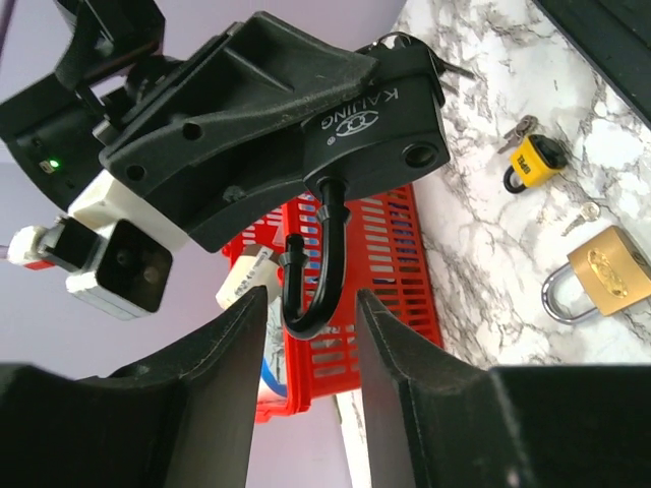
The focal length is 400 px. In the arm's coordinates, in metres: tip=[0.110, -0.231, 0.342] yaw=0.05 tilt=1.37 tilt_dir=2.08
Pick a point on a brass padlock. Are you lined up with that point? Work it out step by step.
Brass padlock: at (608, 264)
Going straight down, the gripper lands at: (311, 299)
Offset right in the image ≈ -0.073 m (measured parallel to the ground, though from here the point appears right of the landing spot)
Offset up in the image ≈ 0.043 m
Image right, in the arm's axes = (cos(yaw), sin(yaw)) = (cos(0.05), sin(0.05)) = (0.999, 0.050)
Image up, in the arm's axes = (-sin(yaw), cos(yaw)) = (-0.050, 0.999)
Move = offset right * image right + offset up * image up = -0.073 * (0.999, 0.050) + 0.043 * (-0.050, 0.999) = (-0.075, 0.039) m
Target = tip + move = (0.110, -0.231) + (-0.075, 0.039) = (0.035, -0.192) m
Length of the move = sqrt((-0.075)^2 + 0.039^2) = 0.085 m
Lined up (within 0.02 m)? 0.085 >= 0.02, so no
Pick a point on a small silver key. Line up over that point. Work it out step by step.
Small silver key: at (514, 137)
Going straight down, the gripper lands at: (311, 299)
Offset right in the image ≈ -0.162 m (measured parallel to the ground, though from here the point appears right of the landing spot)
Offset up in the image ≈ 0.206 m
Image right, in the arm's axes = (cos(yaw), sin(yaw)) = (cos(0.05), sin(0.05)) = (0.999, 0.050)
Image up, in the arm's axes = (-sin(yaw), cos(yaw)) = (-0.050, 0.999)
Move = offset right * image right + offset up * image up = -0.162 * (0.999, 0.050) + 0.206 * (-0.050, 0.999) = (-0.172, 0.198) m
Target = tip + move = (0.110, -0.231) + (-0.172, 0.198) = (-0.062, -0.033) m
Length of the move = sqrt((-0.172)^2 + 0.198^2) = 0.262 m
Lined up before moving (within 0.02 m)? 0.262 >= 0.02, so no
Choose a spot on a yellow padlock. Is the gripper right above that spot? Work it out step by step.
Yellow padlock: at (539, 158)
Going straight down, the gripper lands at: (311, 299)
Offset right in the image ≈ -0.115 m (measured parallel to the ground, though from here the point appears right of the landing spot)
Offset up in the image ≈ 0.158 m
Image right, in the arm's axes = (cos(yaw), sin(yaw)) = (cos(0.05), sin(0.05)) = (0.999, 0.050)
Image up, in the arm's axes = (-sin(yaw), cos(yaw)) = (-0.050, 0.999)
Move = offset right * image right + offset up * image up = -0.115 * (0.999, 0.050) + 0.158 * (-0.050, 0.999) = (-0.123, 0.152) m
Target = tip + move = (0.110, -0.231) + (-0.123, 0.152) = (-0.013, -0.079) m
Length of the move = sqrt((-0.123)^2 + 0.152^2) = 0.196 m
Lined up (within 0.02 m)? 0.196 >= 0.02, so no
